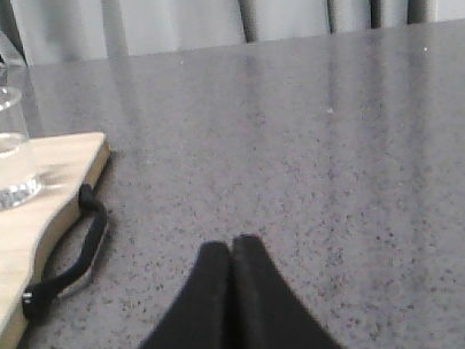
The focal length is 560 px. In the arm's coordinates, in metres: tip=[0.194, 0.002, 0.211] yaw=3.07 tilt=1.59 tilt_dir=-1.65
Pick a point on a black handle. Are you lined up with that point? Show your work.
Black handle: pixel (38, 296)
Where the gripper would land if it went straight down: below the image
Error right in the image ≈ -0.099 m
Error up in the image ≈ 0.121 m
Image right, in the arm's axes = (cos(yaw), sin(yaw)) = (cos(3.07), sin(3.07)) = (-0.997, 0.072)
Image up, in the arm's axes = (-sin(yaw), cos(yaw)) = (-0.072, -0.997)
Move = error right × image right + error up × image up = -0.099 × (-0.997, 0.072) + 0.121 × (-0.072, -0.997) = (0.090, -0.128) m
New position = tip + move = (0.194, 0.002) + (0.090, -0.128) = (0.284, -0.126) m
Length of the move = √(0.090² + (-0.128)²) = 0.156 m
Lined up (within 0.02 m)? 0.156 ≥ 0.02, so no
